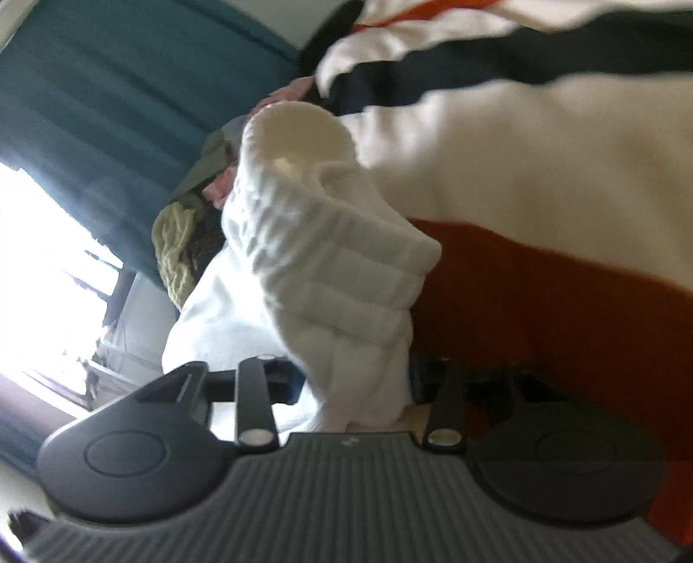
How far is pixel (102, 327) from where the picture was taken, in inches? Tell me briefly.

Maybe 53.6 inches.

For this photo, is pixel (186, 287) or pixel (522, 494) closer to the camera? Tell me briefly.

The closer one is pixel (522, 494).

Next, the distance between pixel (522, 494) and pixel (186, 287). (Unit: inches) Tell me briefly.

48.4 inches or so.

